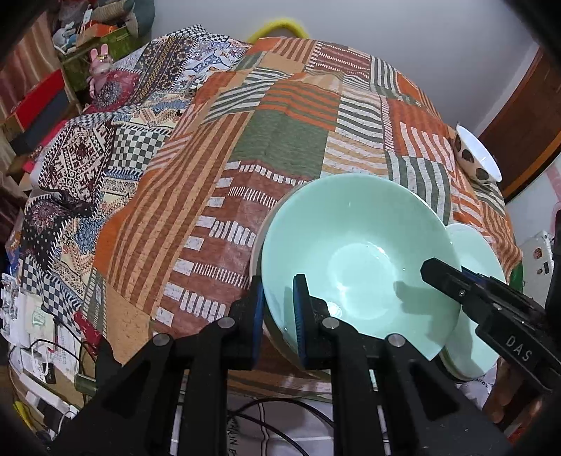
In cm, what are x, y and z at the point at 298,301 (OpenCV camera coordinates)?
(0.8, 3.4, 9.4)

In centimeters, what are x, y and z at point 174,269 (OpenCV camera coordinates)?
(-9.5, 3.8, 17.2)

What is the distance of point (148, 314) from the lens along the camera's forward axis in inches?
6.10

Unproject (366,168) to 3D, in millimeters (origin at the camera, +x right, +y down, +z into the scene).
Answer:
(102, -70, 237)

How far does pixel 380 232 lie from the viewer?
6.43 inches

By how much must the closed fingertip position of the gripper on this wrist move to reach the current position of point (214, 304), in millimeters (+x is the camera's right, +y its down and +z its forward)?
(-53, 26, 26)

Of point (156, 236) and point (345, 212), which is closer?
point (345, 212)

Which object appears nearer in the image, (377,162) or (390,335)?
(390,335)

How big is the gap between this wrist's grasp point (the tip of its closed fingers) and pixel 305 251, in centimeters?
3.1

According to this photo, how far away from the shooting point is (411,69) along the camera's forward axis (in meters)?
1.08

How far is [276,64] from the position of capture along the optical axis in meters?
0.45

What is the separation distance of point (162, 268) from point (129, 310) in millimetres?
60

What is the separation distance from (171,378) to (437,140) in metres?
0.44

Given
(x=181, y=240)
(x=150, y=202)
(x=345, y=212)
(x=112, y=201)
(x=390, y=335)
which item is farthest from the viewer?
(x=112, y=201)

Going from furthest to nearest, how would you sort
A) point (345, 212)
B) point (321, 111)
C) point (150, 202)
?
point (321, 111) > point (150, 202) > point (345, 212)

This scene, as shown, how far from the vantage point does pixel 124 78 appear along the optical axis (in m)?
0.43

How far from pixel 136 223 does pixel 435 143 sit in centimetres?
46.1

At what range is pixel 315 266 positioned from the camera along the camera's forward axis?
0.506 feet

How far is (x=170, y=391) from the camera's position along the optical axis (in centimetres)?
4.7

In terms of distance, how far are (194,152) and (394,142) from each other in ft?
0.96

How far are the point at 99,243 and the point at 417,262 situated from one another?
405 millimetres

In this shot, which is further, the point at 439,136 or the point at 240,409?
the point at 439,136

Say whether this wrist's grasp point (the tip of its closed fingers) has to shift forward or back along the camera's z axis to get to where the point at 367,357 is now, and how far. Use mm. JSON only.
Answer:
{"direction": "back", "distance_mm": 69}

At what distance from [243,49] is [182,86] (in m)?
0.25

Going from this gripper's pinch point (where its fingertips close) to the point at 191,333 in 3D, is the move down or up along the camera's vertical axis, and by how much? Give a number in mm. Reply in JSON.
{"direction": "down", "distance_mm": 49}

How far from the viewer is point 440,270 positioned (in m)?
0.12

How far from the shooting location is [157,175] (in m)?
0.26
